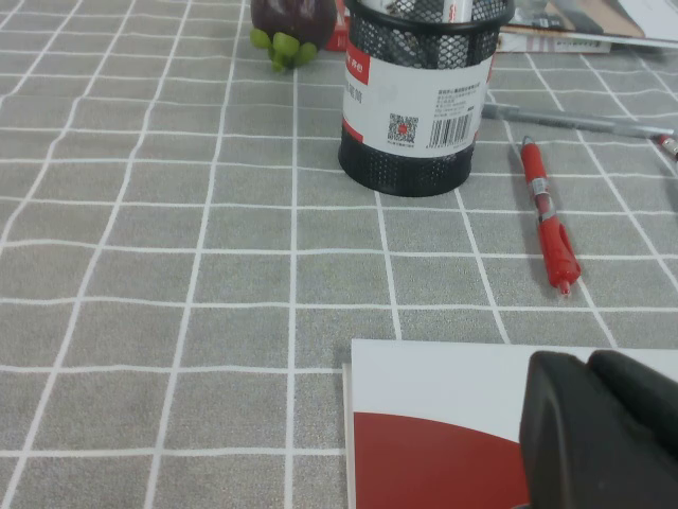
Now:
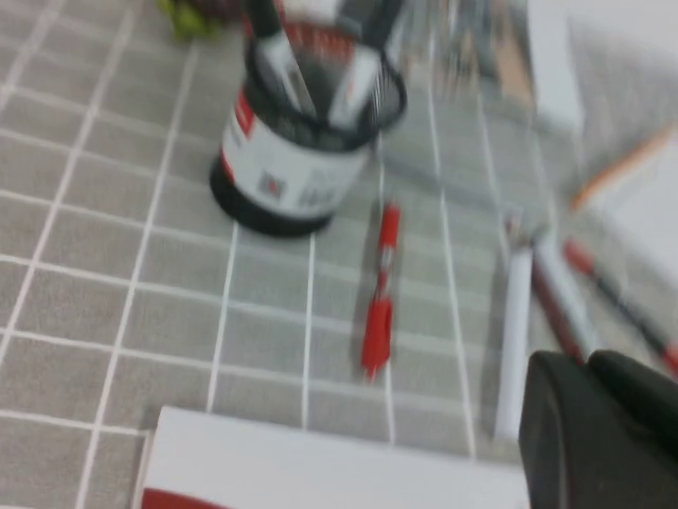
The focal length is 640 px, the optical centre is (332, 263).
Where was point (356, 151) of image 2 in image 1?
[478, 64]
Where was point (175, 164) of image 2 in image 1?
[304, 157]
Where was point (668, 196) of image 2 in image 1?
out of view
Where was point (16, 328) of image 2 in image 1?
[194, 301]
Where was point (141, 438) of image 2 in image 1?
[337, 375]
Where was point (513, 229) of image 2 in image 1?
[667, 145]
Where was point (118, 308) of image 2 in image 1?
[284, 272]
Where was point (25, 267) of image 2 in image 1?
[192, 255]
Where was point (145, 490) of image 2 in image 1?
[355, 414]
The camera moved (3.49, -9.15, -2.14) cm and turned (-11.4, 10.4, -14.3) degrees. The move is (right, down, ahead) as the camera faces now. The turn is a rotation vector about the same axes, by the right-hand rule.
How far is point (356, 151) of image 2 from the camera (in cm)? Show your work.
In image 1: (478, 64)
Lens distortion: small
Corrected for the turn = (478, 64) rotated by (11.4, -10.4, 14.3) degrees = (430, -45)
Disparity in y = -45 − 151 = -196 px
Pixels from centre = -45 − 263 = -308 px
Depth = (focal length × move down − pixels from centre × move ahead) ÷ disparity = (640 × (-9.15) − (-308) × (-2.14)) ÷ (-196) = (-5856 − 659.12) ÷ (-196) = -6515.12 ÷ (-196) = 33.2 cm
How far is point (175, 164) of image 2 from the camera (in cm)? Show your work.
In image 1: (304, 157)
Lens distortion: small
Corrected for the turn = (304, 157) rotated by (11.4, -10.4, 14.3) degrees = (228, -2)
Disparity in y = -2 − 164 = -166 px
Pixels from centre = -2 − 263 = -265 px
Depth = (focal length × move down − pixels from centre × move ahead) ÷ disparity = (640 × (-9.15) − (-265) × (-2.14)) ÷ (-166) = (-5856 − 567.1) ÷ (-166) = -6423.1 ÷ (-166) = 38.7 cm
